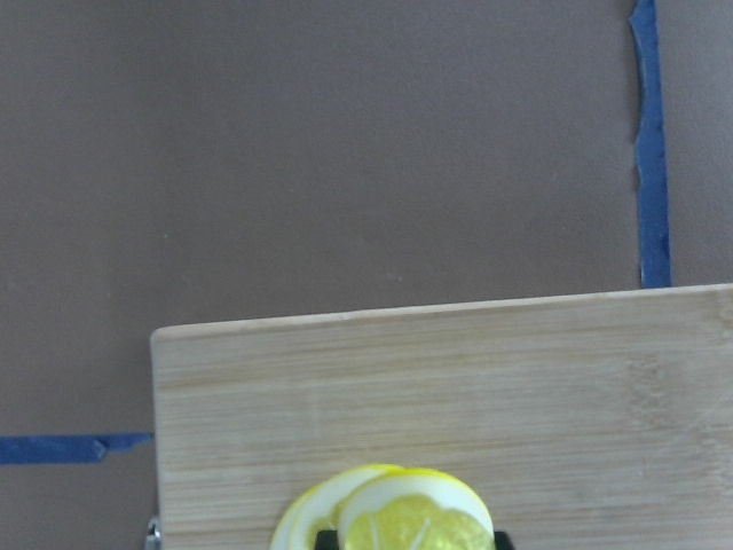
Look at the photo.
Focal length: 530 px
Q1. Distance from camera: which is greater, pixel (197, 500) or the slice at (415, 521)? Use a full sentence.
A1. Between the slice at (415, 521) and pixel (197, 500), the one that lies farther from the camera is pixel (197, 500).

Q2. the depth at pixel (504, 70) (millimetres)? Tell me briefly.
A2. In camera coordinates, pixel (504, 70) has a depth of 187 mm.

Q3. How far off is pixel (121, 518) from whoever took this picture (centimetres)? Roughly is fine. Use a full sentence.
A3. From where the picture was taken, pixel (121, 518) is about 19 cm away.

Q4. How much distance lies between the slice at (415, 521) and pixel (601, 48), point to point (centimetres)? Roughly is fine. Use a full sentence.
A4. The estimated distance from pixel (601, 48) to the slice at (415, 521) is 17 cm.

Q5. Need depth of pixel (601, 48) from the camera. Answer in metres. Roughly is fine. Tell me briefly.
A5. Pixel (601, 48) lies at roughly 0.19 m from the camera.

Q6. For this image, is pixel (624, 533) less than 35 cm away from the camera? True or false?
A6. true

